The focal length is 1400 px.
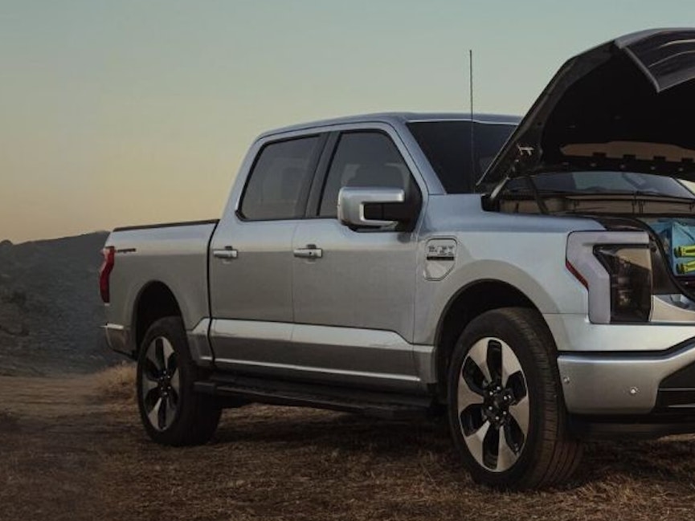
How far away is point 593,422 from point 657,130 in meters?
1.87

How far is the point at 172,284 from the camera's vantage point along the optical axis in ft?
30.2

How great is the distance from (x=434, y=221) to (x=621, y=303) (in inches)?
49.8

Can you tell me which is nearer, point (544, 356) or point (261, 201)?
point (544, 356)

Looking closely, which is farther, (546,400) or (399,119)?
(399,119)

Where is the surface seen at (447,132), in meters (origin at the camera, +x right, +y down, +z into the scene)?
(0.54, -0.70, 7.59)

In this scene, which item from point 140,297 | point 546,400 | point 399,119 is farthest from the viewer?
point 140,297

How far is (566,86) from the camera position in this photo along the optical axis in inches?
255

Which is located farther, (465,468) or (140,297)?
(140,297)

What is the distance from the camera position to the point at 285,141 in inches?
340

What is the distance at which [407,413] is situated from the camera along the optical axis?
709 cm

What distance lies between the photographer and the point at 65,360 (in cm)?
3911

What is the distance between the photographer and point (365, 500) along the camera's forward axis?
6.65 m

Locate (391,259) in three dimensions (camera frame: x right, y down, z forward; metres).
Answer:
(0.23, 0.00, 7.18)

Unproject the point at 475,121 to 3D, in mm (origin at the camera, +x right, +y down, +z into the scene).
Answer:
(711, -775, 7776)

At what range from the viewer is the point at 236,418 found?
1091cm

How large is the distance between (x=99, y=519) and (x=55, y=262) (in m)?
48.5

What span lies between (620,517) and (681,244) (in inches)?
50.6

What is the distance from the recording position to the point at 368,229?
7.27 metres

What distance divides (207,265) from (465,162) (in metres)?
2.18

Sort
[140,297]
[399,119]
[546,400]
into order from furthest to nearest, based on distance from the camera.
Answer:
[140,297], [399,119], [546,400]

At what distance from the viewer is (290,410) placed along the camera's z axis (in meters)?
11.5

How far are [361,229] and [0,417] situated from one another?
6.42 metres
